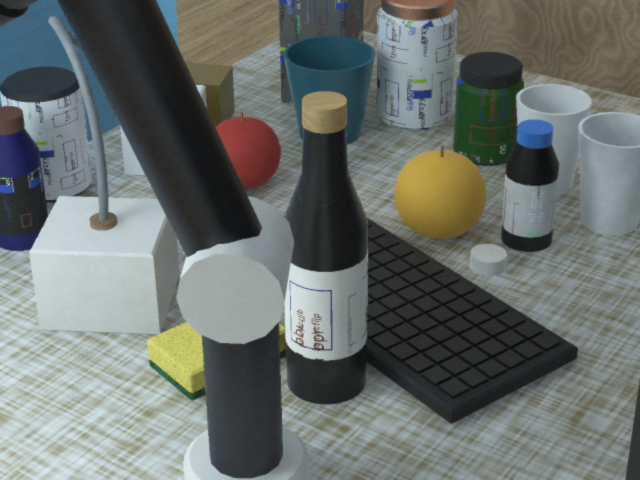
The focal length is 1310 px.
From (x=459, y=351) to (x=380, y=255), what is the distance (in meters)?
0.150

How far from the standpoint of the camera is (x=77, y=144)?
1218 mm

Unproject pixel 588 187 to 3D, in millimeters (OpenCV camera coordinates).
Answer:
(237, -46, 1159)

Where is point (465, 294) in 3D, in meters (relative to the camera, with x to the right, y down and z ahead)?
(0.118, 0.044, 1.064)

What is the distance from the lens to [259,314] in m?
0.766

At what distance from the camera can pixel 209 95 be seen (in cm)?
134.3

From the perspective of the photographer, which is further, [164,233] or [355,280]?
[164,233]

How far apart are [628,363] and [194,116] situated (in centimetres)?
44.5

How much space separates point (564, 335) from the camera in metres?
1.039

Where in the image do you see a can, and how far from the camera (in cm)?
[53,126], 119.2 cm

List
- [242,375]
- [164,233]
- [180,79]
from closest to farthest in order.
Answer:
[180,79] < [242,375] < [164,233]

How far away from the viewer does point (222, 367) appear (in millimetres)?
802

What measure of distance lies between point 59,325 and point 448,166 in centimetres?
35.5

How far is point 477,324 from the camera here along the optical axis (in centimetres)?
102.6

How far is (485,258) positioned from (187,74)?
45.5 cm

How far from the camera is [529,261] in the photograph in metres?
1.136

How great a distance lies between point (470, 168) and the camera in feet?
3.739
